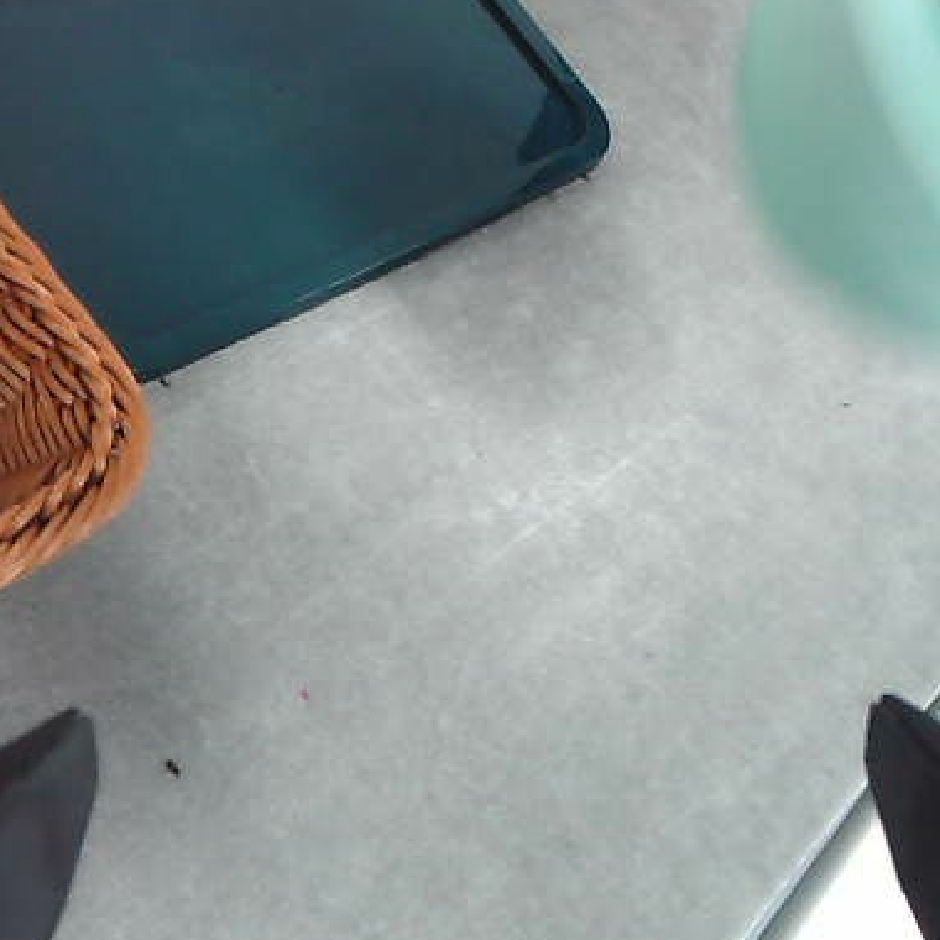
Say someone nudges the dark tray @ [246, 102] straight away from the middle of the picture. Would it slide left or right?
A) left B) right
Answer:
A
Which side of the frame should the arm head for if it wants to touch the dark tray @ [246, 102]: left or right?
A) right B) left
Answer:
B
